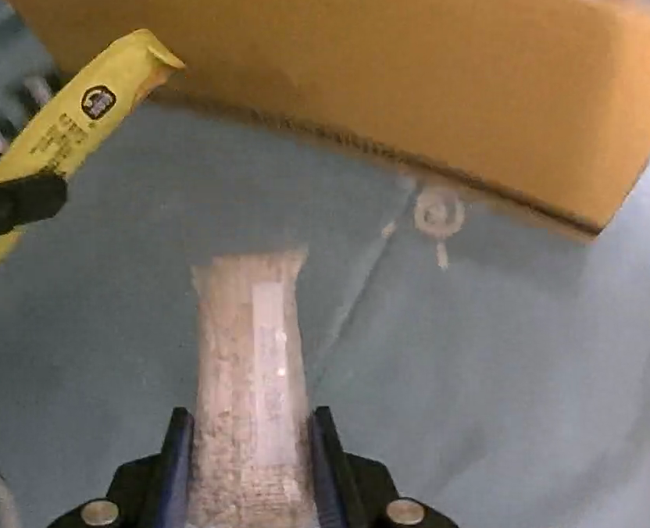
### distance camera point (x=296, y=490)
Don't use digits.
One hundred eleven millimetres

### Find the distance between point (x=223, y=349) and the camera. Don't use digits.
One hundred thirty-four millimetres

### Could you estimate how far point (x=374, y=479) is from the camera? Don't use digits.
Eighty-seven millimetres

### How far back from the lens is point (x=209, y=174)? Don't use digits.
Two hundred thirty millimetres

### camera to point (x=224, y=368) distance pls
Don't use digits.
One hundred thirty millimetres

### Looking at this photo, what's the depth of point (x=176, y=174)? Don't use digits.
Two hundred thirty-four millimetres

